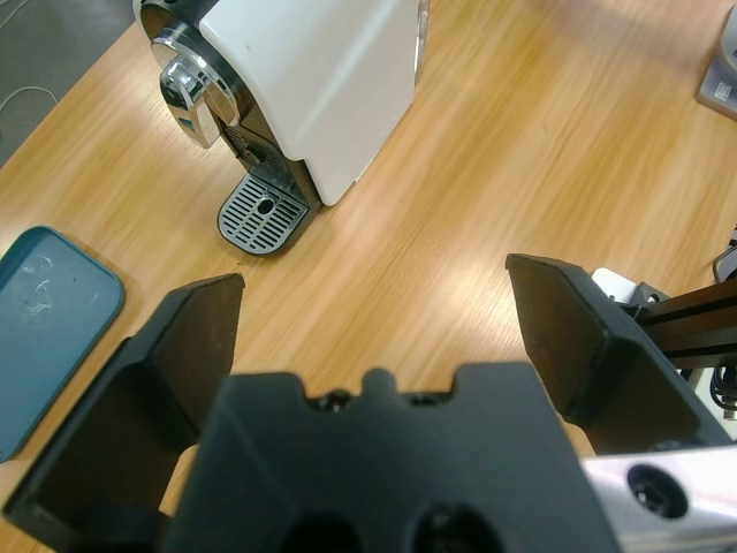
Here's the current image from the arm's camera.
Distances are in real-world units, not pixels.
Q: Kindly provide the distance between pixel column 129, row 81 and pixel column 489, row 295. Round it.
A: about 54 cm
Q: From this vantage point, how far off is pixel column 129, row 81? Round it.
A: about 45 cm
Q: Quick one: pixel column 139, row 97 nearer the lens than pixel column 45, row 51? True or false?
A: true
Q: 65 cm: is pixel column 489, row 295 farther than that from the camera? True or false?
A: false
